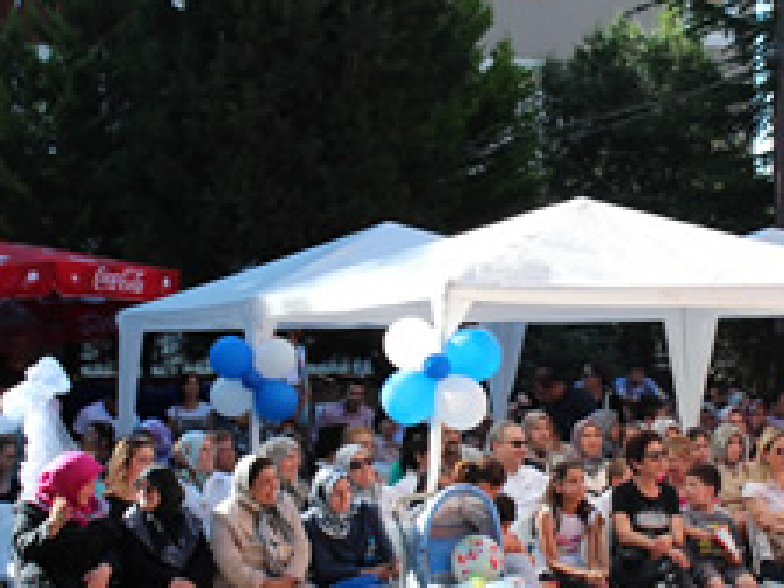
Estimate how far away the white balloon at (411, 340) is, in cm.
1306.2
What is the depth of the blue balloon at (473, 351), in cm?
1288.3
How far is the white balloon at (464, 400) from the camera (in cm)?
1271.9
